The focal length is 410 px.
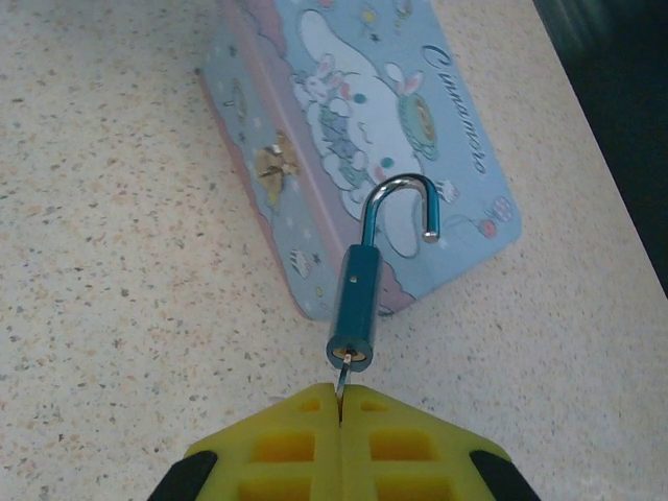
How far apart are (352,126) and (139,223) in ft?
0.390

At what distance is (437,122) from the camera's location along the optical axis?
22.6 centimetres

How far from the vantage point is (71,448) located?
17.7 cm

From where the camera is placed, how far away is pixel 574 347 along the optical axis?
375 millimetres

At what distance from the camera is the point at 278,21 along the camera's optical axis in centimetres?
18.6

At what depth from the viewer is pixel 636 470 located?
1.262 feet

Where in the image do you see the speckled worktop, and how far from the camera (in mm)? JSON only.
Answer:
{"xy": [105, 262], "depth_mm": 198}

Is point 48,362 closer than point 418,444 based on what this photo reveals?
No

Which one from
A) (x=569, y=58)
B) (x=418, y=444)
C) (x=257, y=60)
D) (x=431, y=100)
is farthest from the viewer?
(x=569, y=58)

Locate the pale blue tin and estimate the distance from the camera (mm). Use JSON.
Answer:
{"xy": [314, 104], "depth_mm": 187}

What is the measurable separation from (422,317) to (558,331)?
6.36 inches

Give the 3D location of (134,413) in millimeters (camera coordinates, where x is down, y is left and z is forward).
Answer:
(75, 95, 192)

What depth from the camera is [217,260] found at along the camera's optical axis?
22.6 centimetres

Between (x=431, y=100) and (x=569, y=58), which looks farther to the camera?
(x=569, y=58)

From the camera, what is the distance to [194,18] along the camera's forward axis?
24.8cm

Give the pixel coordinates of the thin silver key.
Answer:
(343,372)

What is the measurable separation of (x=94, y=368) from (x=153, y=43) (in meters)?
0.180

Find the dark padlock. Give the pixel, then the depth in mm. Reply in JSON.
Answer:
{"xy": [357, 303], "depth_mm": 93}

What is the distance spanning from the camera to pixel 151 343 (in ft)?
0.661

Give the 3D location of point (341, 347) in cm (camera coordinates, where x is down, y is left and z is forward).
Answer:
(2.0, -0.1, 9.1)

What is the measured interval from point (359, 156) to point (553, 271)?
276mm
